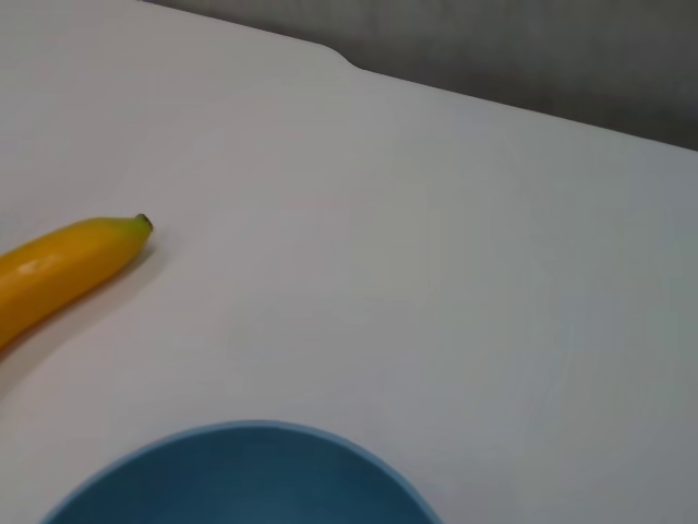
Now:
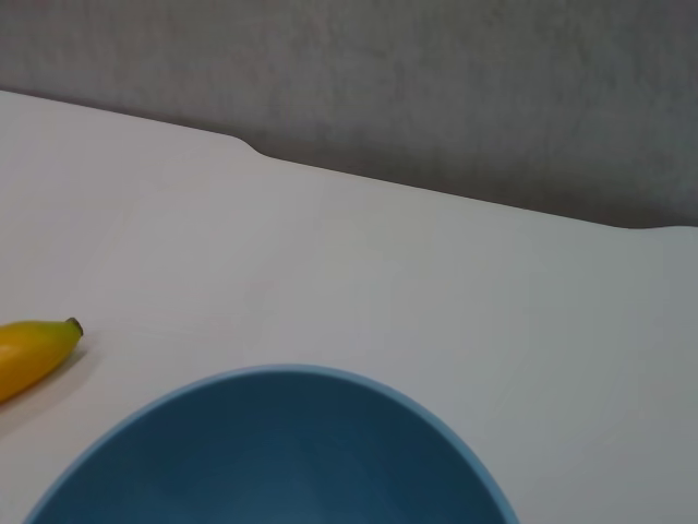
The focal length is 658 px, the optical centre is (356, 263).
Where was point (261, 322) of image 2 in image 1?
[364, 248]
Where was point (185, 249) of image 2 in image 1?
[284, 167]
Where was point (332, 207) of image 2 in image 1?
[433, 129]
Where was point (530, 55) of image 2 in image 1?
out of view
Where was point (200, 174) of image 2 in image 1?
[295, 86]
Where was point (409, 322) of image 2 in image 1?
[518, 258]
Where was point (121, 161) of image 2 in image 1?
[215, 69]
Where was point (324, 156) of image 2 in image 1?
[423, 72]
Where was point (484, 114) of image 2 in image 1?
[609, 32]
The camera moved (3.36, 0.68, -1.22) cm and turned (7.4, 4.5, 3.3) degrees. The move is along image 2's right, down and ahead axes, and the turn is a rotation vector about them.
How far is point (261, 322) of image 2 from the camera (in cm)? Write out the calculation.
Same point in image 1: (364, 248)
Lens distortion: small
With the camera's turn undone = (364, 248) rotated by (-7.4, -4.5, -3.3) degrees = (314, 334)
Disparity in x = 314 − 261 = 53 px
Pixels from centre = 314 − 356 = -42 px
Depth = (focal length × move right − pixels from centre × move ahead) / disparity = (658 × 3.36 − (-42) × (-1.22)) / 53 = (2210.88 − 51.24) / 53 = 2159.64 / 53 = 40.7 cm
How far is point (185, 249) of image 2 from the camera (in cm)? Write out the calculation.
Same point in image 1: (284, 167)
Lens distortion: small
With the camera's turn undone = (284, 167) rotated by (-7.4, -4.5, -3.3) degrees = (229, 258)
Disparity in x = 229 − 185 = 44 px
Pixels from centre = 229 − 356 = -127 px
Depth = (focal length × move right − pixels from centre × move ahead) / disparity = (658 × 3.36 − (-127) × (-1.22)) / 44 = (2210.88 − 154.94) / 44 = 2055.94 / 44 = 46.7 cm
